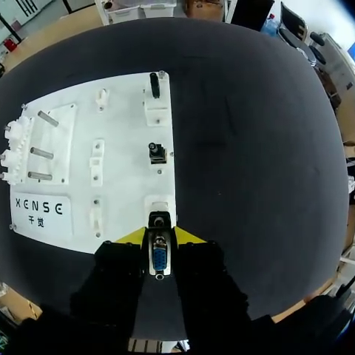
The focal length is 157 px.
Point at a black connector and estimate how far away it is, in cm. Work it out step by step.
Location: (156, 153)
Opposite edges: (158, 143), (158, 163)
Size in pixels = 163 - 143 = 20 px
Actual size ≈ 2.1 cm
Distance from the camera = focal length · actual size / size in pixels = 157 · 2.1 / 20 = 16.5 cm
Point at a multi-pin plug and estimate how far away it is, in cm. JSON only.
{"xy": [158, 259], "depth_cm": 8.7}
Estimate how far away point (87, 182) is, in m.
0.180
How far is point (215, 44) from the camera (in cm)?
21.8
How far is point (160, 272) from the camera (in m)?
0.088
